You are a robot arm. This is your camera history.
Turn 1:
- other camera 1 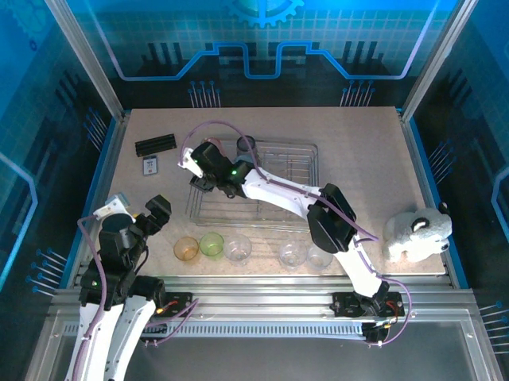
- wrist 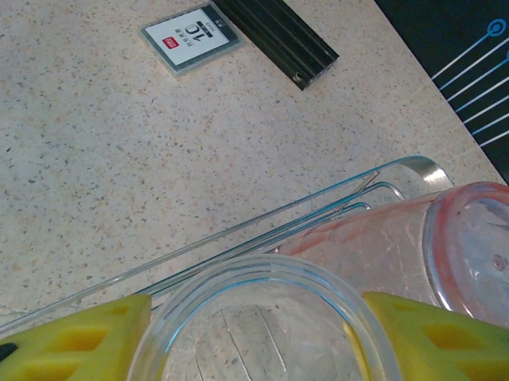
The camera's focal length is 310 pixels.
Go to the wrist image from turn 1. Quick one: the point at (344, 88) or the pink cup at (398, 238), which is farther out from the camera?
the point at (344, 88)
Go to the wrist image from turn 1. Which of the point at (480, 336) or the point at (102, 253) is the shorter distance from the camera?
the point at (480, 336)
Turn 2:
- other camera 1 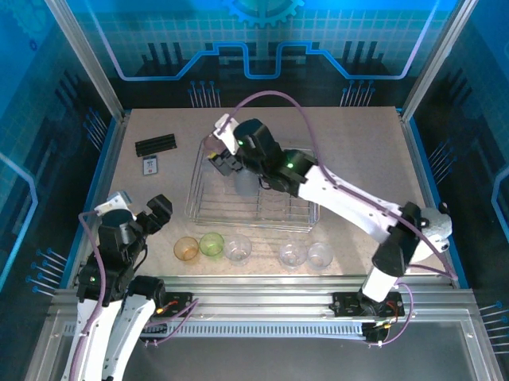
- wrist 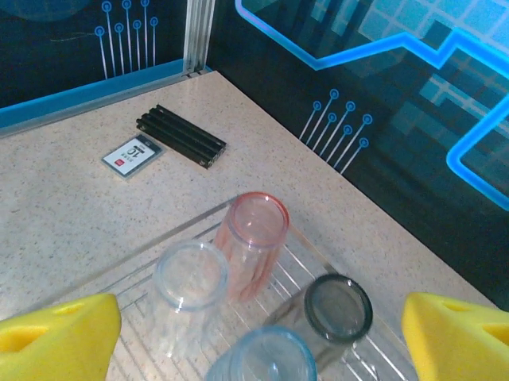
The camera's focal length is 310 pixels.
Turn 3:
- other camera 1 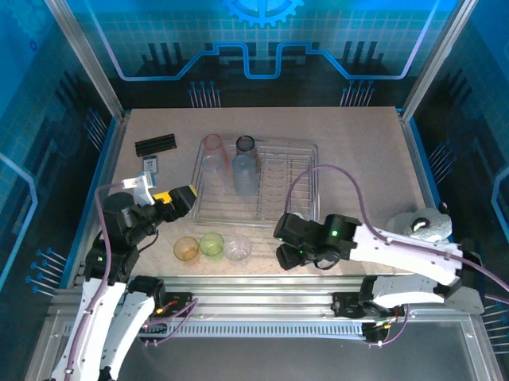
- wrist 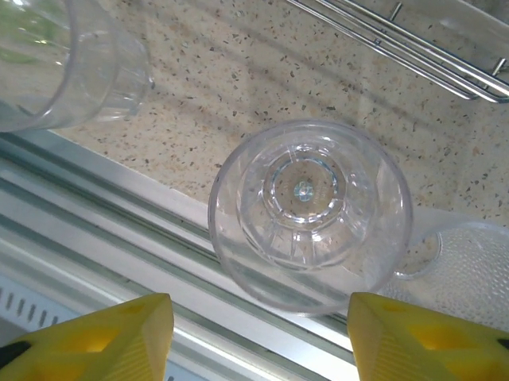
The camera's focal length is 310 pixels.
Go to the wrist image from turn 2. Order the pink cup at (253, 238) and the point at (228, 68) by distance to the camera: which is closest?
the pink cup at (253, 238)
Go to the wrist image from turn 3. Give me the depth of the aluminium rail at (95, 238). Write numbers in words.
twenty-four centimetres
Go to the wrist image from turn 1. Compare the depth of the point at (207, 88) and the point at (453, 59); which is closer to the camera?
the point at (207, 88)
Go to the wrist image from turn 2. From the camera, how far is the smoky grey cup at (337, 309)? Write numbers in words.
twenty-six centimetres
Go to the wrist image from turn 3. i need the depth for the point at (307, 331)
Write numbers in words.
twenty-three centimetres
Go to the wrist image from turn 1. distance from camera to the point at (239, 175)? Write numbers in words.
twenty-seven centimetres
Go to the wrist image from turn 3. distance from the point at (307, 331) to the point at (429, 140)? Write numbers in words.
sixteen centimetres
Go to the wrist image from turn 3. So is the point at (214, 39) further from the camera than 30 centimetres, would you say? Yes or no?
no
